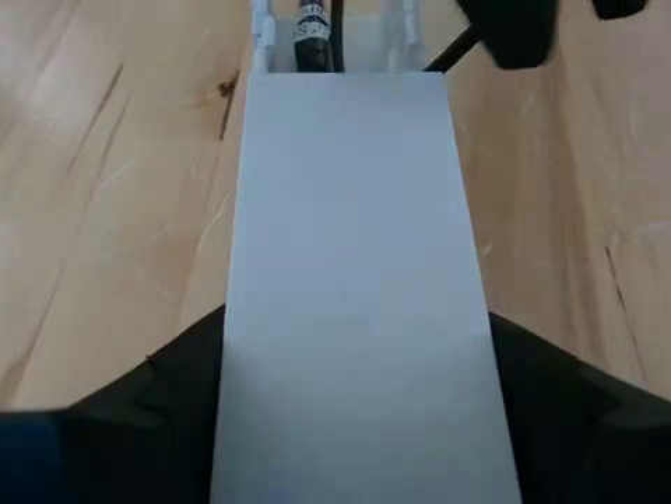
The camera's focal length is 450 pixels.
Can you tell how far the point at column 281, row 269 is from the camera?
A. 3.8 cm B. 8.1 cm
B
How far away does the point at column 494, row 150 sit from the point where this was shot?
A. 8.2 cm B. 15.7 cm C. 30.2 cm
B
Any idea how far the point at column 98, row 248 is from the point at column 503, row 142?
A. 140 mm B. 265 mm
A
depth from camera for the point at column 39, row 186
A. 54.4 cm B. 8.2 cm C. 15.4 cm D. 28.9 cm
C
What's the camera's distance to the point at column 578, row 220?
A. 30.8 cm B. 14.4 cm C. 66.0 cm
B
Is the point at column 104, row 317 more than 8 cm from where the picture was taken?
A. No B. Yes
B
